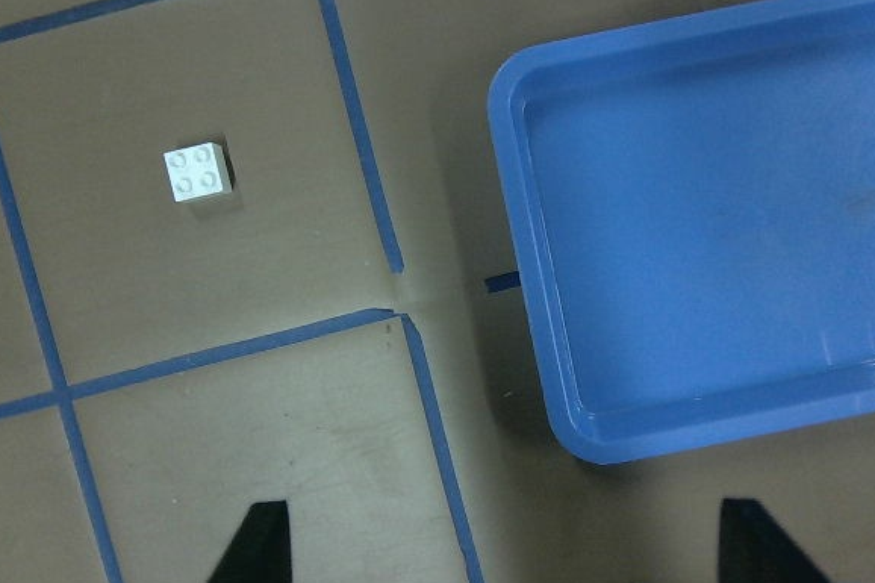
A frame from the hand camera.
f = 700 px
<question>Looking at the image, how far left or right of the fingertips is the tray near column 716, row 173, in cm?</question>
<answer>15.9 centimetres right</answer>
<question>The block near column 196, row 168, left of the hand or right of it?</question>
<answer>left</answer>
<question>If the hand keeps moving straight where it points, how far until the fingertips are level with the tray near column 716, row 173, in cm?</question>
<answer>around 31.5 centimetres</answer>
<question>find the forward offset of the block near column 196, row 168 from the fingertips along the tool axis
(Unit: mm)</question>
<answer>around 301 millimetres</answer>
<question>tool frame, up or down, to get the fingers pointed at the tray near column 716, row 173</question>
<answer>up</answer>
